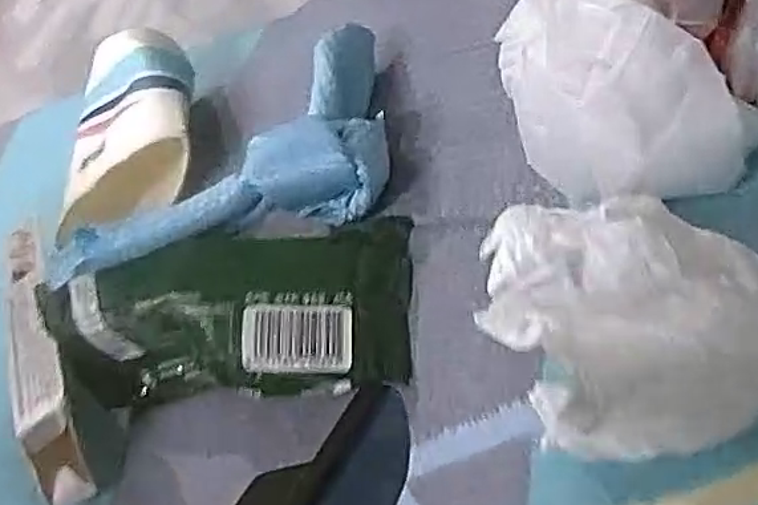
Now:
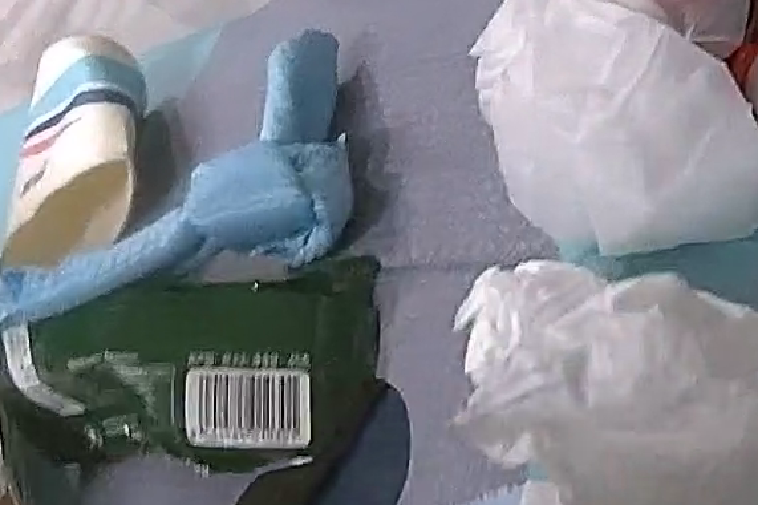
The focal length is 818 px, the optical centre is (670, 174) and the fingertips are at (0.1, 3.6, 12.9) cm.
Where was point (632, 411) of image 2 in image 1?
[625, 338]
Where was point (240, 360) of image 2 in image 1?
[292, 299]
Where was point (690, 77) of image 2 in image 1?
[674, 52]
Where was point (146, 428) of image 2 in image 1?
[203, 362]
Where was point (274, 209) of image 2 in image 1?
[322, 171]
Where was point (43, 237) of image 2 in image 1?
[102, 204]
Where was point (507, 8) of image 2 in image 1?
[526, 0]
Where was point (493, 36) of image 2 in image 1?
[514, 23]
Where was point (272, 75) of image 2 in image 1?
[318, 61]
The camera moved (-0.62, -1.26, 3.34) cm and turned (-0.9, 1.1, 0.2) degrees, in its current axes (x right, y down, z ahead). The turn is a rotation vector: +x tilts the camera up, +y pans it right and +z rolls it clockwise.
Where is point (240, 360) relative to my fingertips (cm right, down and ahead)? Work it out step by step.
Same point in image 1: (292, 299)
Lens distortion: too large to triangulate
Estimated depth ≈ 17.3 cm
Right of the camera ≈ -10.3 cm
Down from the camera ≈ 4.5 cm
From the fingertips = (right, down, depth) − fingertips = (-10.3, 4.5, 17.3) − (0.1, 3.6, 12.9) = (-10.4, 0.9, 4.4) cm
Is that point where the fingertips would close? no
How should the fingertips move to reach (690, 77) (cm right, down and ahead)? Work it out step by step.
Same point in image 1: (674, 52)
Lens distortion: small
With the camera's turn undone = (674, 52) rotated by (0.9, -1.1, -0.2) degrees = (658, 39)
Shift in y = 39 − 77 = -38 px
Pixels from centre = 39 − 174 = -135 px
Depth = (focal length × move down − pixels from centre × move ahead) ÷ shift = (818 × (-1.26) − (-135) × 3.34) ÷ (-38) = (-1030.68 − (-450.9)) ÷ (-38) = -579.78 ÷ (-38) = 15.3 cm
Right of the camera = (x − centre x) × depth ÷ focal length = (690 − 670) × 15.3 ÷ 818 = 0.4 cm
Down from the camera = (y − centre y) × depth ÷ focal length = (77 − 174) × 15.3 ÷ 818 = -1.8 cm
From the fingertips = (right, down, depth) − fingertips = (0.4, -1.8, 15.3) − (0.1, 3.6, 12.9) = (0.3, -5.4, 2.4) cm
Is that point where the fingertips would close? no
